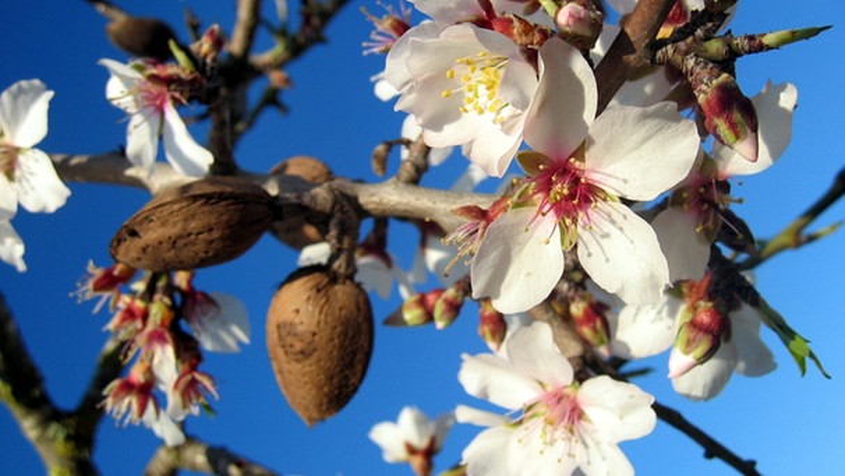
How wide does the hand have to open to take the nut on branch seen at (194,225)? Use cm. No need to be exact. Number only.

2

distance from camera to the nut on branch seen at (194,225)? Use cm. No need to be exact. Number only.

25

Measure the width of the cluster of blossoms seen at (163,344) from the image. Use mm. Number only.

34

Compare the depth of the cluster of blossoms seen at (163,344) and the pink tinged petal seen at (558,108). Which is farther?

cluster of blossoms

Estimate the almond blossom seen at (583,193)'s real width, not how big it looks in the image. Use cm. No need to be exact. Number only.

4

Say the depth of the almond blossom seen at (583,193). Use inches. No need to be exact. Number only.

8

